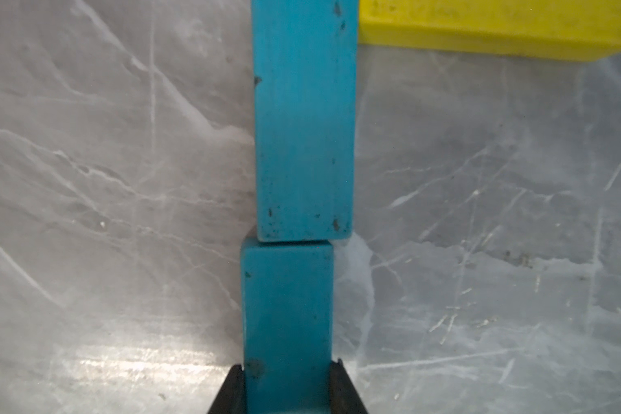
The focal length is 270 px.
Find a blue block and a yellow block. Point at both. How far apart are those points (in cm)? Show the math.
Blue block: at (287, 316), depth ≈ 8.6 cm
Yellow block: at (499, 18), depth ≈ 8.0 cm
Gap in the image plane ≈ 10.3 cm
Depth gap = 8.6 − 8.0 = 0.6 cm
Straight-line distance = √(gap in the image plane² + depth gap²) = √(10.3² + 0.6²) = 10.3 cm
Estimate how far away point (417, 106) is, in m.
0.096
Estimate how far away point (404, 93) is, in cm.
9.4
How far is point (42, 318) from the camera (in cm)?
9.6
